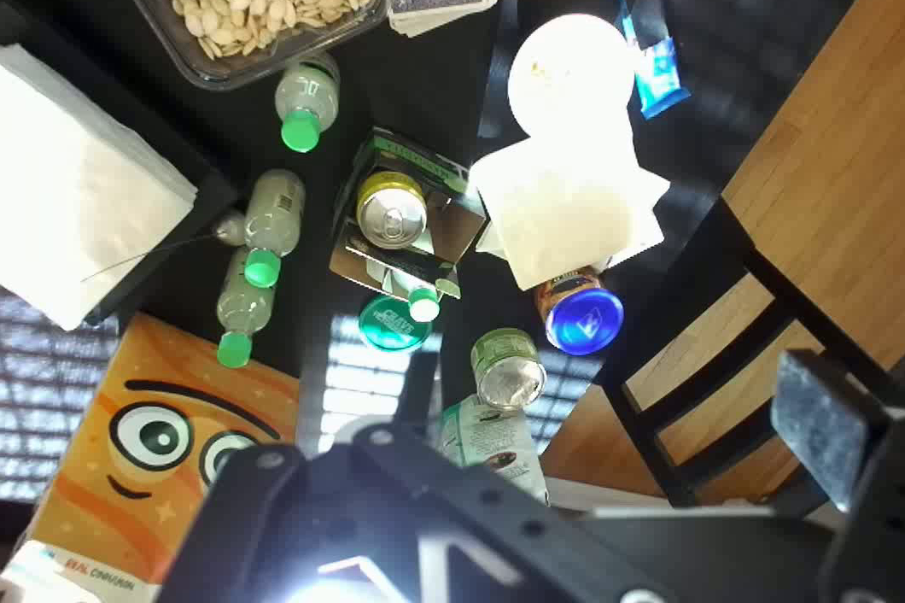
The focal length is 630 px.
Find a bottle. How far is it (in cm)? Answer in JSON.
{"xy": [275, 208], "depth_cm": 54.5}
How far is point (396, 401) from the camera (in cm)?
82.5
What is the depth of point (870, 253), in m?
1.928
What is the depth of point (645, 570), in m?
0.076
